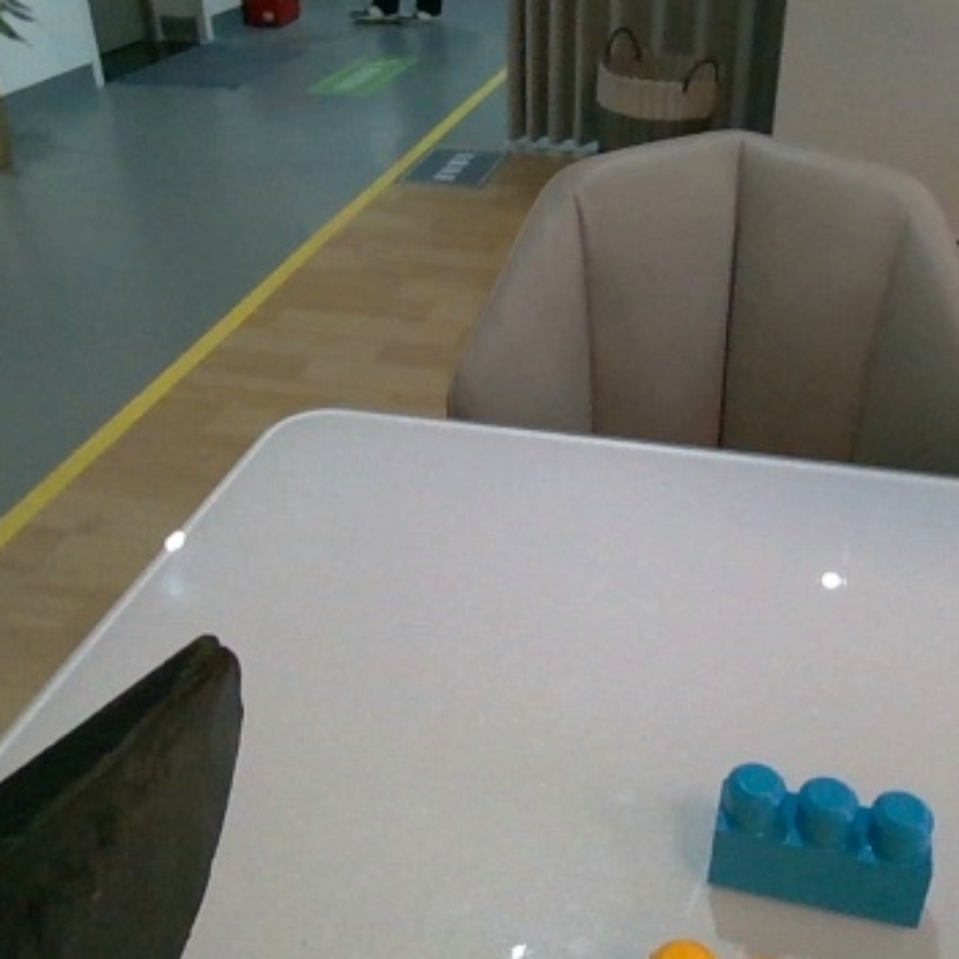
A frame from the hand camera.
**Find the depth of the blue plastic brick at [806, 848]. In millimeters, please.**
465 mm.

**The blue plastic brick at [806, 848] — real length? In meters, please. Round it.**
0.09 m.

